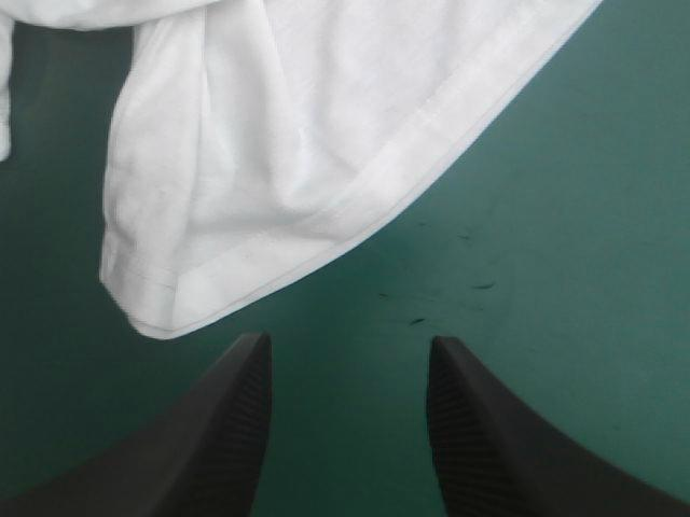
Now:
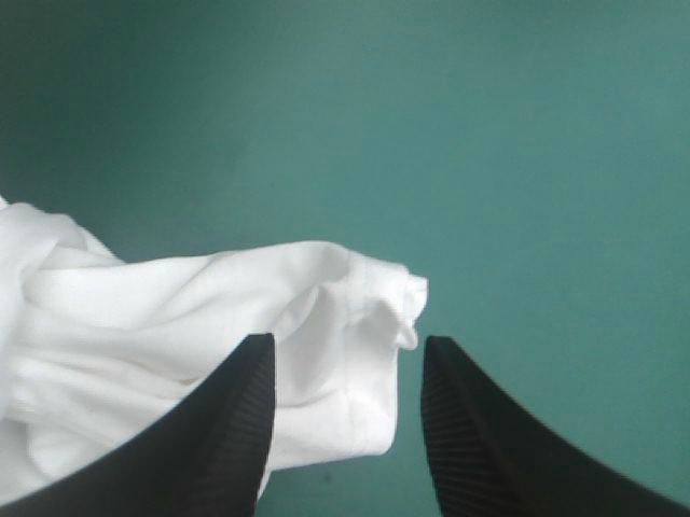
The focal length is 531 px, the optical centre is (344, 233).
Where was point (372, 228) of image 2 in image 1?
out of view
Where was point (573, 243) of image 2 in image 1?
out of view
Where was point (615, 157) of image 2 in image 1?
out of view
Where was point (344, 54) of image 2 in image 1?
out of view
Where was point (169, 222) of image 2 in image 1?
out of view
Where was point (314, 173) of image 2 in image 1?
out of view
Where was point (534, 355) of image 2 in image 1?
out of view
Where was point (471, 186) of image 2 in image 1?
out of view
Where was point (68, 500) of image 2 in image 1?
on the gripper
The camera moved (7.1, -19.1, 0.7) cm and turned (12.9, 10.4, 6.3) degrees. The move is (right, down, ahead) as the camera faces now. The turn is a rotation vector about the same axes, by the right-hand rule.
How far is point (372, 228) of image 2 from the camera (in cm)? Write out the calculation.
Same point in image 1: out of view, so can't triangulate
Depth ≈ 25.7 cm
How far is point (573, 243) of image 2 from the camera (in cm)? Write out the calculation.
Same point in image 1: out of view, so can't triangulate
Depth ≈ 27.5 cm
